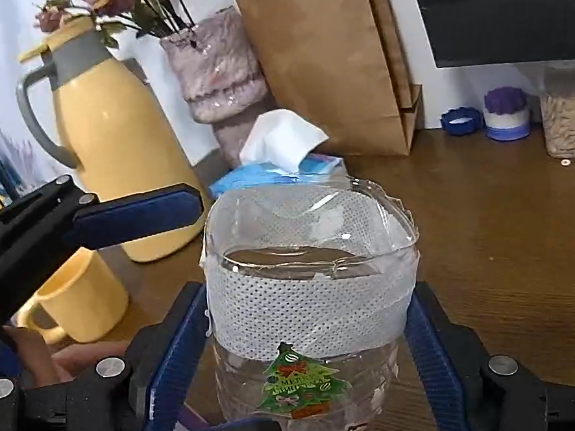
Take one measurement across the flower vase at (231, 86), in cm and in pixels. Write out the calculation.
True size ~ 11.8 cm
Edge pixels: (188, 105), (262, 73)
Size in pixels = sqrt((262 - 188)**2 + (105 - 73)**2) = 81 px
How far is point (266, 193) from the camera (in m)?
0.134
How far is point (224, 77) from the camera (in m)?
0.537
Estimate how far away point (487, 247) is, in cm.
30.9
